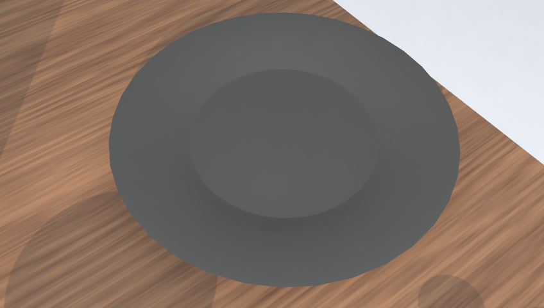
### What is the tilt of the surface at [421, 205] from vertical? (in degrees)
79

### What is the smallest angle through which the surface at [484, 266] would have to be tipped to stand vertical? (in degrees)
90

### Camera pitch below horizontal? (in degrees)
53

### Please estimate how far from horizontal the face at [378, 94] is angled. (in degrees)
25

